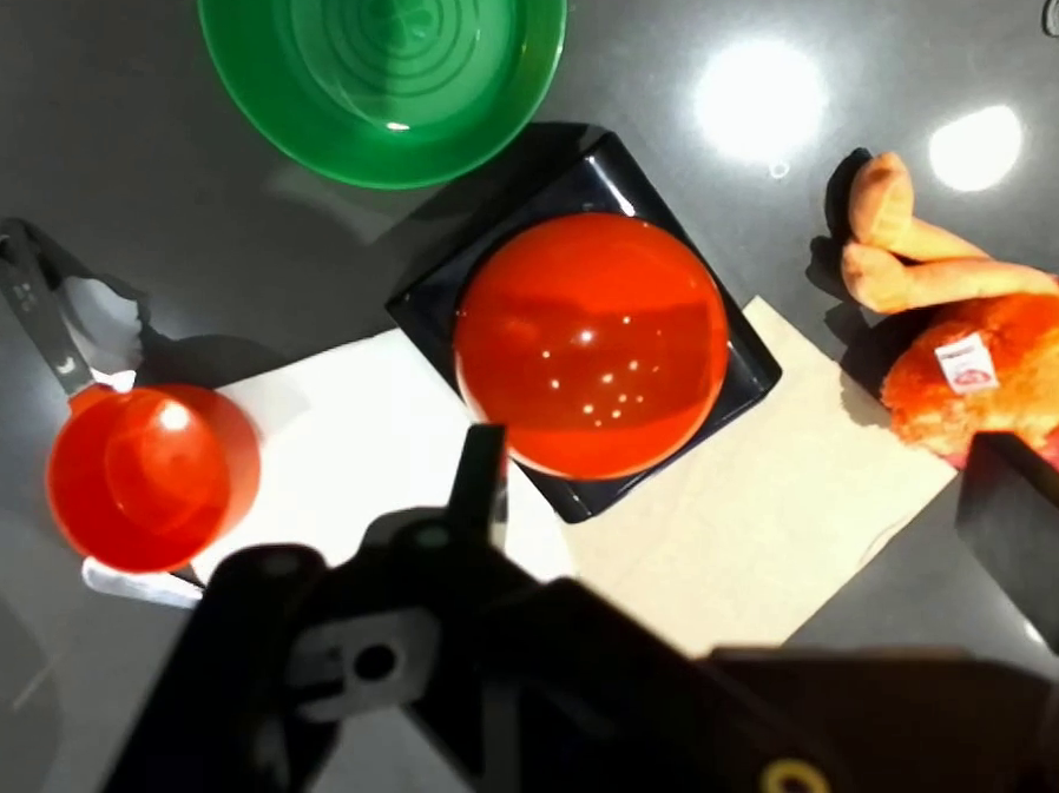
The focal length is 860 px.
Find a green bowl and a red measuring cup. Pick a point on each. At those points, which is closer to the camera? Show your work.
Green bowl: pixel (383, 58), depth ≈ 33.0 cm
Red measuring cup: pixel (157, 474), depth ≈ 36.9 cm
Depths: 33.0 < 36.9
Answer: green bowl
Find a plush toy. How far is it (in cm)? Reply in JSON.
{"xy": [1028, 351], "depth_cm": 31.6}
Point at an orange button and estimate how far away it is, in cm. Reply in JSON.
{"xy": [591, 347], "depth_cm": 25.8}
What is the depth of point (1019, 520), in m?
0.143
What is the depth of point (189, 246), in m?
0.353
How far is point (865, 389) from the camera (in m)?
0.387
